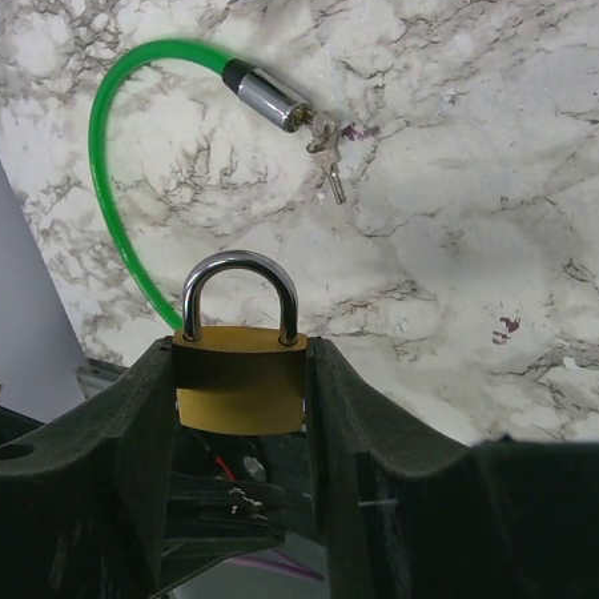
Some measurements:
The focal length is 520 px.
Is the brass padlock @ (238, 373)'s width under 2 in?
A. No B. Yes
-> B
